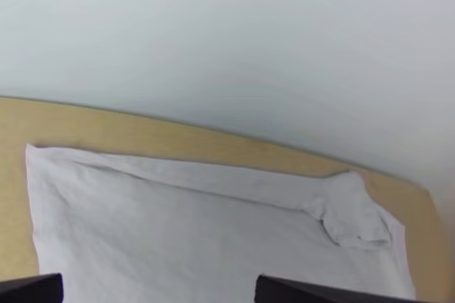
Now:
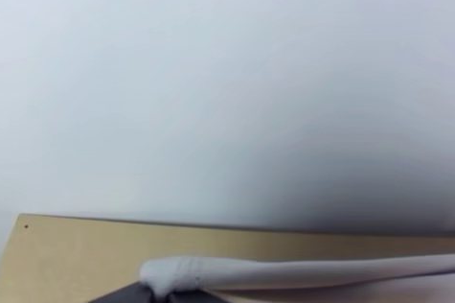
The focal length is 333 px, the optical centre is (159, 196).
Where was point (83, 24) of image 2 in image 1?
out of view
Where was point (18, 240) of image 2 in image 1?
out of view
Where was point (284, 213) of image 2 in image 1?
[181, 104]
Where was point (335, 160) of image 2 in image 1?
[241, 53]
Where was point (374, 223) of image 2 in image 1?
[278, 135]
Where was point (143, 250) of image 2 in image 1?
[23, 127]
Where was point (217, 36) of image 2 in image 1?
out of view
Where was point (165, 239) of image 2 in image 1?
[48, 117]
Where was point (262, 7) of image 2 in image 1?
out of view
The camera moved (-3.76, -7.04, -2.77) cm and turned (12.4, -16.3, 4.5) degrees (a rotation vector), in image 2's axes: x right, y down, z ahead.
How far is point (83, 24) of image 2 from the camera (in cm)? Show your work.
In image 1: out of view, so can't triangulate
Depth by eye ≈ 32.3 cm
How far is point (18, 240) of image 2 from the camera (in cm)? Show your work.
In image 1: out of view, so can't triangulate
Depth by eye ≈ 50.6 cm
